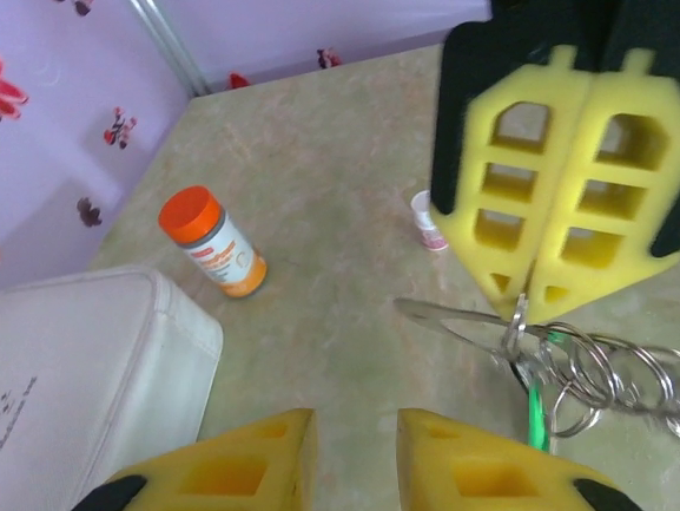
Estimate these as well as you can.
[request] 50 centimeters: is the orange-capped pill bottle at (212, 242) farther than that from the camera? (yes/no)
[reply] no
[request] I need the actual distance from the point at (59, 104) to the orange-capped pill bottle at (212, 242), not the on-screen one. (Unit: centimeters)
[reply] ~37.2 centimeters
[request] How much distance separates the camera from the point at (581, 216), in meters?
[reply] Depth: 0.091 meters.
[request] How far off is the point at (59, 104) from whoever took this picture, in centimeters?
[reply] About 60.1 centimeters from the camera.
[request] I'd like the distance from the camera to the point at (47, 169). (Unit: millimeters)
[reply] Around 582 millimeters.
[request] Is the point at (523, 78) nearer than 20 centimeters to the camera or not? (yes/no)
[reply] yes
